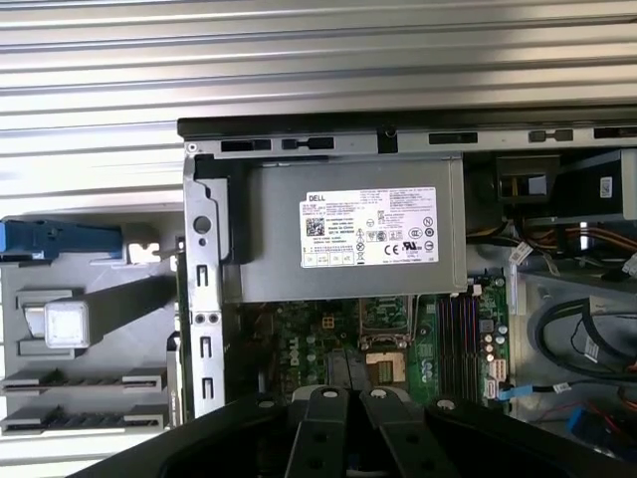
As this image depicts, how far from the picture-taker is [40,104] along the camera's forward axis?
373 millimetres

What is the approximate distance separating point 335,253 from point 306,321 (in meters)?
0.158

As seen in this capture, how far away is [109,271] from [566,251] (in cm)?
42.2

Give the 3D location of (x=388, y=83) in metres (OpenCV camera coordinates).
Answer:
(0.066, -0.154, 0.375)

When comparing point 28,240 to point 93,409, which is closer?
point 28,240

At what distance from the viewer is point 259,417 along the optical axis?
10.1 cm

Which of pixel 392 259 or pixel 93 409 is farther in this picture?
pixel 93 409

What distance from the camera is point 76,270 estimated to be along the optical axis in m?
0.368

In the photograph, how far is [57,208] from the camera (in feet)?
1.231

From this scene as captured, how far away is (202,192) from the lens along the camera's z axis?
0.207 m

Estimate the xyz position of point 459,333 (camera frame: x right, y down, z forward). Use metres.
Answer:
(0.129, 0.083, 0.362)

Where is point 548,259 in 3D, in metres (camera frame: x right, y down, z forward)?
(0.199, 0.014, 0.339)

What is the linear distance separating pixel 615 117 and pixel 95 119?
1.356 ft

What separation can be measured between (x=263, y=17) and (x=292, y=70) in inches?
2.27

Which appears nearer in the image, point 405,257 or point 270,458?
point 270,458

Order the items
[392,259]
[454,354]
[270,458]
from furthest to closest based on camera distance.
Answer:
[454,354]
[392,259]
[270,458]

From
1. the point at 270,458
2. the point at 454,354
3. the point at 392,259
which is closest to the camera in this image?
the point at 270,458

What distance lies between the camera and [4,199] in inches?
14.76

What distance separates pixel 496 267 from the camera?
0.377m

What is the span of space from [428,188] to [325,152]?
0.062 metres

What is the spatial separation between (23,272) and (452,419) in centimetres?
41.2

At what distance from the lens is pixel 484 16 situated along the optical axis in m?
0.375

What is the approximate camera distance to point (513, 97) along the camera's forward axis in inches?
14.82
